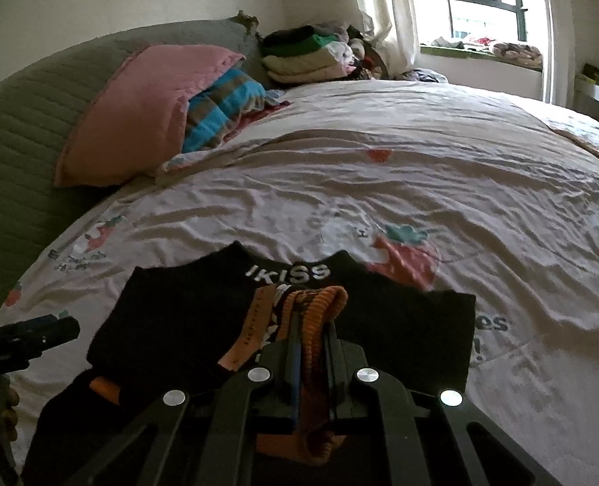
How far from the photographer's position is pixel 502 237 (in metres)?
0.263

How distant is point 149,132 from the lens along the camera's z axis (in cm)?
56.1

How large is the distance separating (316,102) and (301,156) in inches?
24.65

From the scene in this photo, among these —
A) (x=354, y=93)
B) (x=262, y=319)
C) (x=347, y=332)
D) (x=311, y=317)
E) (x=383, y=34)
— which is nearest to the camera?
(x=311, y=317)

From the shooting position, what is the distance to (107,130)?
0.555m

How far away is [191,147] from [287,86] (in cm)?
121.9

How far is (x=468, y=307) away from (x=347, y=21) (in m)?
2.489

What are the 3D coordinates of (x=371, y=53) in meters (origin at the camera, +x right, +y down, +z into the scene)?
(0.568, -1.566, 1.774)

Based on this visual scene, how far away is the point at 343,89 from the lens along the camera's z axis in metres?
1.175

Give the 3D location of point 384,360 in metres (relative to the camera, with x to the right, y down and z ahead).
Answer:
(0.065, 0.091, 0.189)

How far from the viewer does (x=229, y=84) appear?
0.735 metres

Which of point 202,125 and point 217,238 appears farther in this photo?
point 202,125

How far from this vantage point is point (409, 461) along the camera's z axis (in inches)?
1.52

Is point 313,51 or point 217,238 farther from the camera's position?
point 313,51

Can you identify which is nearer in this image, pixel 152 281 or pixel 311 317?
pixel 311 317

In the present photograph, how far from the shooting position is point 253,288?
283 millimetres

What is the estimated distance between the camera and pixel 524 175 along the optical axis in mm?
345

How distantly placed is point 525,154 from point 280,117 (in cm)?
77.3

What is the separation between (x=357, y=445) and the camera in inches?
5.66

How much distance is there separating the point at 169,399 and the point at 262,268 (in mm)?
245

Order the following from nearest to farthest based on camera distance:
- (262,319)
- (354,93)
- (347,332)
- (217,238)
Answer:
(262,319), (347,332), (217,238), (354,93)

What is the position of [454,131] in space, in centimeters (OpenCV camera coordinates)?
(38.8, -29.0, 56.8)

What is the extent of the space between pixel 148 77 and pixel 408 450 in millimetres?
924
